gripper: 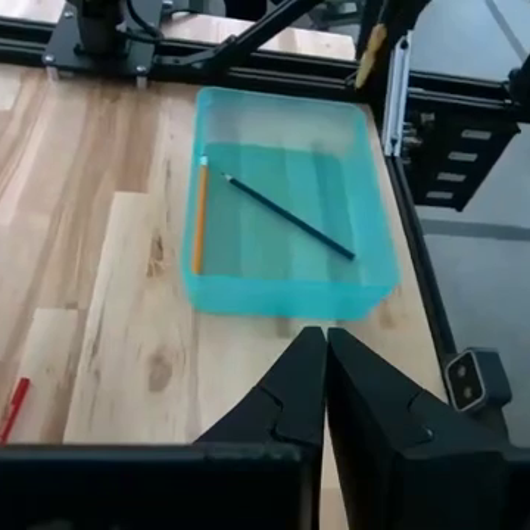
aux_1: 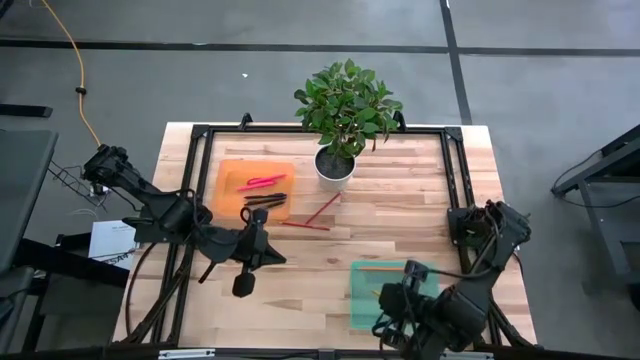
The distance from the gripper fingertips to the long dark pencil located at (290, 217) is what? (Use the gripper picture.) 16.2 inches.
